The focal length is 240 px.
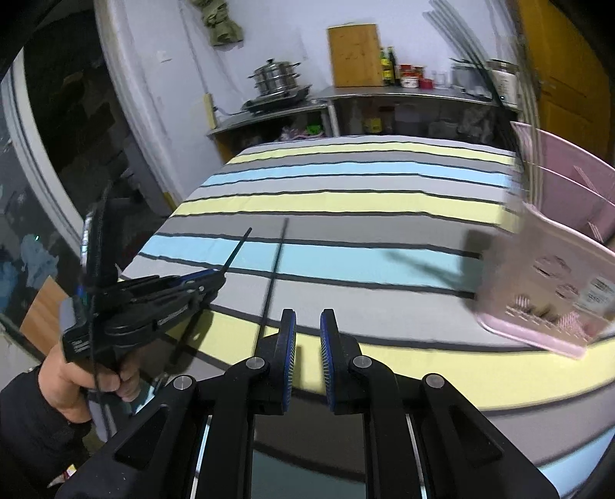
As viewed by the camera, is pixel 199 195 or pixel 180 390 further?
pixel 199 195

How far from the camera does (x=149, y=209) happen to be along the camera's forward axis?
86.62 inches

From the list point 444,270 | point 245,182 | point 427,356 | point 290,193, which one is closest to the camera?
point 427,356

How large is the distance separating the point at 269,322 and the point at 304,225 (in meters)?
0.13

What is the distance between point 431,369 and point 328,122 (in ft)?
3.83

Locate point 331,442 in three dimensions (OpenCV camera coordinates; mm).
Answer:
(17, 123, 121)

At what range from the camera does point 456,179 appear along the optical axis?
0.950ft

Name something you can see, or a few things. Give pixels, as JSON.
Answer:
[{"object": "pink utensil basket", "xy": [554, 276]}]

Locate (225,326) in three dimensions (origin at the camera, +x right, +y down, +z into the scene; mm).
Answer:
(-75, 66, 208)

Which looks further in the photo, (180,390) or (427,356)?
(427,356)

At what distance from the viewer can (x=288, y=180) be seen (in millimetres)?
382

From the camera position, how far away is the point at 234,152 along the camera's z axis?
54.44 inches

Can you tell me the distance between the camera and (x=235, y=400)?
0.197 feet

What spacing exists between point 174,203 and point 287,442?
148.9cm

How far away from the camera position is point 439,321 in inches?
6.38

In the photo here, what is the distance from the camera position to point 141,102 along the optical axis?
78.5 centimetres

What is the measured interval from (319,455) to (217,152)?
1.53 meters

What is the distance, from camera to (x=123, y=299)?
5.41 inches
